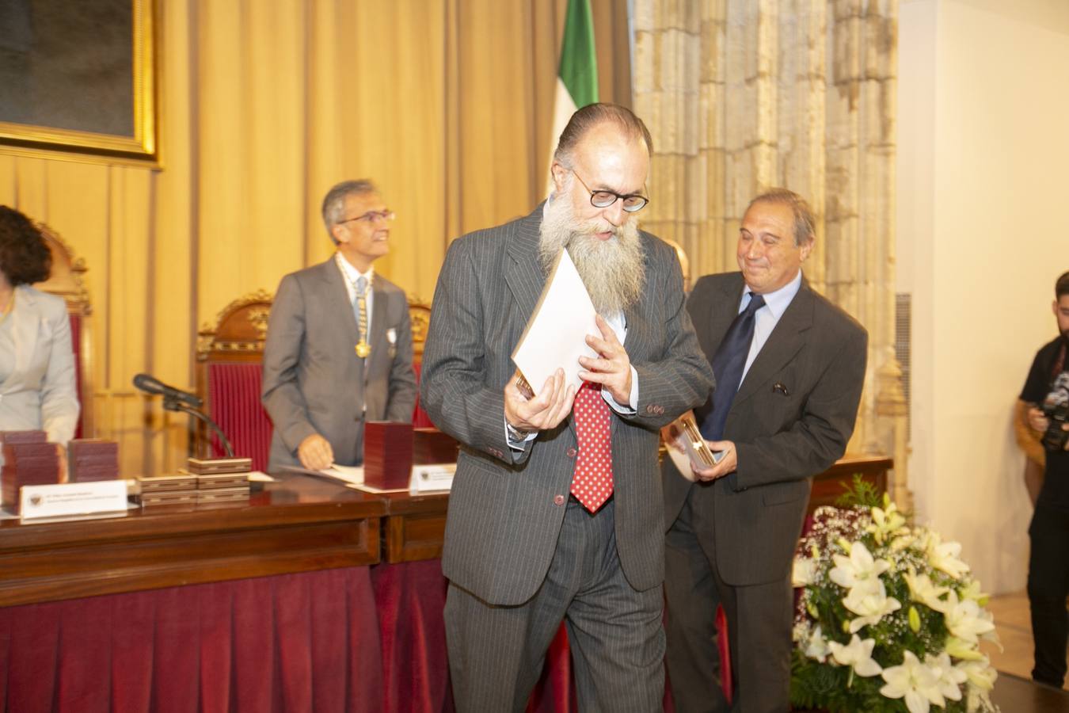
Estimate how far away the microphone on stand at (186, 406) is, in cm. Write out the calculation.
Edges: (133, 376), (234, 454)
True span ≈ 38.5 cm
Span in pixels = √((234 − 133)² + (454 − 376)²) = 128 px
Focal length ≈ 930 px
Depth = focal length × true span ÷ span in pixels = 930 × 38.5 ÷ 128 = 279.7 cm
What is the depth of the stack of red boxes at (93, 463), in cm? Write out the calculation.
Edges: (67, 461), (119, 461)
True span ≈ 13.7 cm
Span in pixels = 119 − 67 = 52 px
Depth = focal length × true span ÷ span in pixels = 930 × 13.7 ÷ 52 = 245.0 cm
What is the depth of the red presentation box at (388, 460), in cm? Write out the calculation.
Edges: (388, 421), (388, 490)
True span ≈ 21.0 cm
Span in pixels = 490 − 421 = 69 px
Depth = focal length × true span ÷ span in pixels = 930 × 21.0 ÷ 69 = 283.0 cm
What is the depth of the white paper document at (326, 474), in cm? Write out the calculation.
Edges: (282, 472), (363, 476)
True span ≈ 27.6 cm
Span in pixels = √((363 − 282)² + (476 − 472)²) = 81 px
Depth = focal length × true span ÷ span in pixels = 930 × 27.6 ÷ 81 = 316.9 cm
